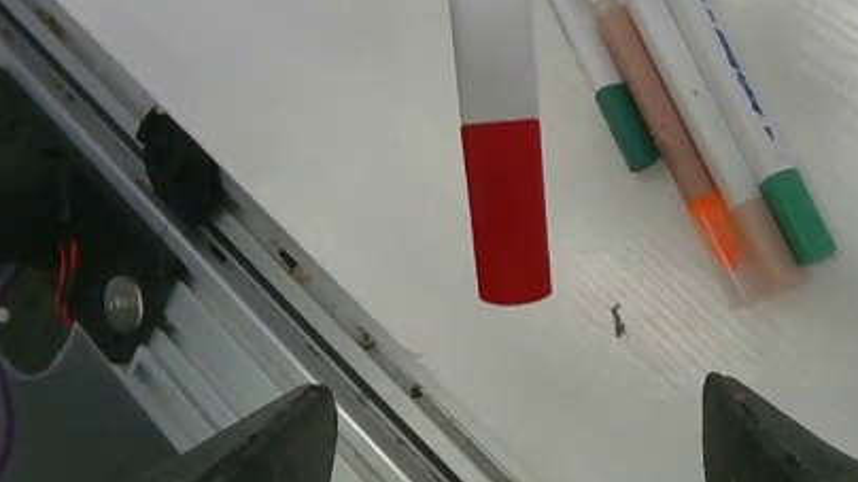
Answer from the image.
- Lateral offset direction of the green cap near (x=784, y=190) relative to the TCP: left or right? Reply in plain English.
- To reach the green cap near (x=784, y=190), the hand has to go right.
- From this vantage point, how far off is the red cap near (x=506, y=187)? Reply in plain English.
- The z-distance from the camera to the red cap near (x=506, y=187) is 0.131 meters.
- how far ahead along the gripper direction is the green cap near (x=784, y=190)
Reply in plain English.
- In the gripper's forward direction, the gap from the tips to the green cap near (x=784, y=190) measures 0.112 meters.
